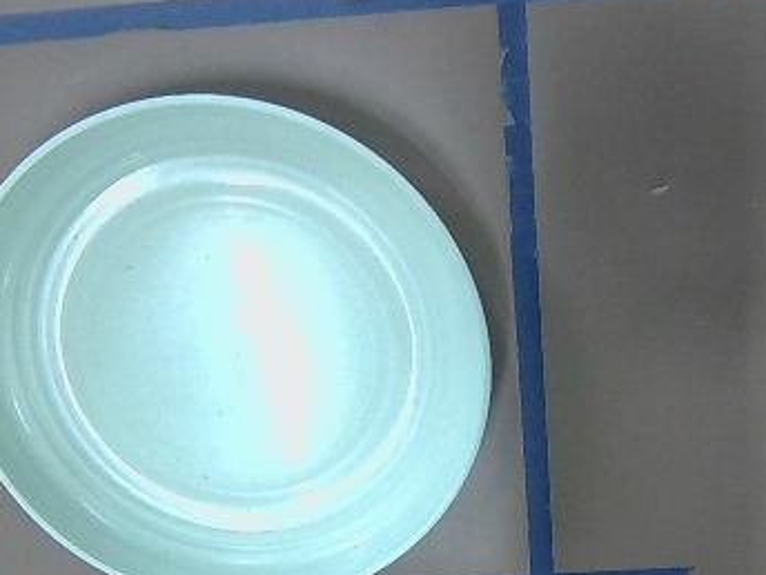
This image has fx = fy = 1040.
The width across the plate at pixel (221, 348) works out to 0.196 m.
